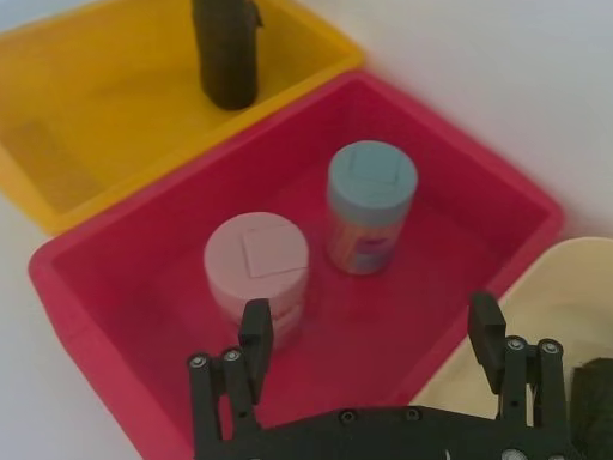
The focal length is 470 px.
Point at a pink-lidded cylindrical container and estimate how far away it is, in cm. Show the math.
Pixel: (258, 252)
Opposite edges: (207, 269), (305, 284)
Size in the image = √((305 - 207)² + (284 - 269)²) = 99 px
Physical size ≈ 4.6 cm
Depth = focal length × physical size / size in the image = 470 × 4.6 / 99 = 21.8 cm
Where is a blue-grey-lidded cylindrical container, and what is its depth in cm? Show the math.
Pixel: (371, 174)
Opposite edges: (329, 207), (410, 207)
Size in the image = 410 - 329 = 81 px
Physical size ≈ 4.5 cm
Depth = focal length × physical size / size in the image = 470 × 4.5 / 81 = 26.1 cm
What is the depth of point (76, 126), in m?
0.358
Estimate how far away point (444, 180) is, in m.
0.324
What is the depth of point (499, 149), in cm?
31.1
